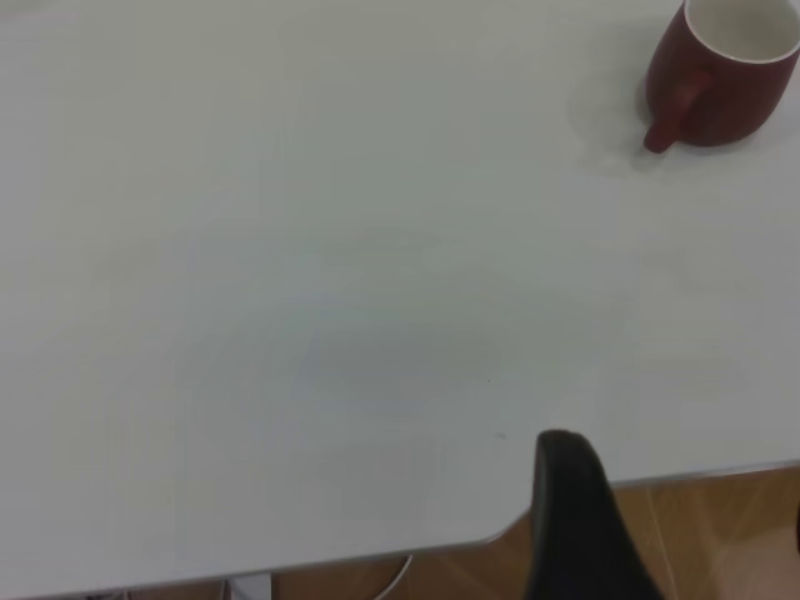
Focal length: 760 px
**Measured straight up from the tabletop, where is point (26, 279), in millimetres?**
Its height is 0 mm.

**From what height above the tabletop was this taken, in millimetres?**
It's 470 mm up.

